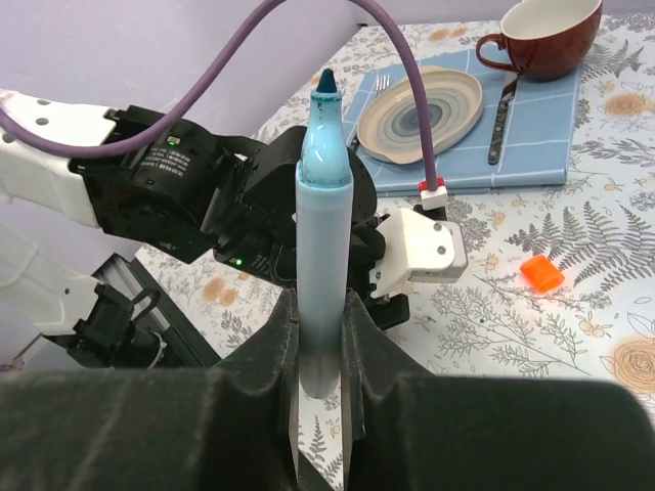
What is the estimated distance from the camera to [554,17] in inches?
20.20

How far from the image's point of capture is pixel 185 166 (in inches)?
9.68

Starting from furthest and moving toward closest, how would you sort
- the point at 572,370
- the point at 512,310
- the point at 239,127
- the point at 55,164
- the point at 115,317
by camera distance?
the point at 239,127 → the point at 115,317 → the point at 512,310 → the point at 572,370 → the point at 55,164

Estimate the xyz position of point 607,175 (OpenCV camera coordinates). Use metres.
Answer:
(0.292, -0.078, 0.416)

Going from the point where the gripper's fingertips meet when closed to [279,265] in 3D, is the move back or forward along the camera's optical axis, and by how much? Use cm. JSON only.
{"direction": "forward", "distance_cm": 13.7}

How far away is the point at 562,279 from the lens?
1.204ft

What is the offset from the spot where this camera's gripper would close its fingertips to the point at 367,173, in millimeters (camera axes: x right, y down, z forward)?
(26, -67, 102)

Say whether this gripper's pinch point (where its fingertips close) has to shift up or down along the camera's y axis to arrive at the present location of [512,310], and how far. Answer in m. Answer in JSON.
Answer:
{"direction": "down", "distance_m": 0.038}

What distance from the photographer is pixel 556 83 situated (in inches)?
20.59

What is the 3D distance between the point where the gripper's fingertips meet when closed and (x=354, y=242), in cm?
15.4

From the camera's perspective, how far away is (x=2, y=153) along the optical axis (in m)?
0.230

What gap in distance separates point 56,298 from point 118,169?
0.285m

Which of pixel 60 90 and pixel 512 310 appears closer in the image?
pixel 512 310

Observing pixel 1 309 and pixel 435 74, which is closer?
pixel 435 74

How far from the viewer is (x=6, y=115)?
22.7 cm

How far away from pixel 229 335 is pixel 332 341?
1.411 ft

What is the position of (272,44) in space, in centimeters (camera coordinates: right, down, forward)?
(-11.4, -42.6, 82.9)

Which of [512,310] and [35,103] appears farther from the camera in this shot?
[512,310]

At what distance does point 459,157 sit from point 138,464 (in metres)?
0.542

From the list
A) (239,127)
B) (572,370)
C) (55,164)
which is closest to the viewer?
(55,164)

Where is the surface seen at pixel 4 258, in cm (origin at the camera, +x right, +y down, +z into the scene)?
(-31.0, 0.8, 38.1)

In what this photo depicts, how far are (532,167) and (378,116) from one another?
0.267m

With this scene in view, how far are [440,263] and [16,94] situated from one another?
289 mm

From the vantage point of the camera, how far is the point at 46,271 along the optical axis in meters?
0.423

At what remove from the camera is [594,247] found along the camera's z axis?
378mm

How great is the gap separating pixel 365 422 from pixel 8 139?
27.3cm

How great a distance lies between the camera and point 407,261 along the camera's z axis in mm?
280
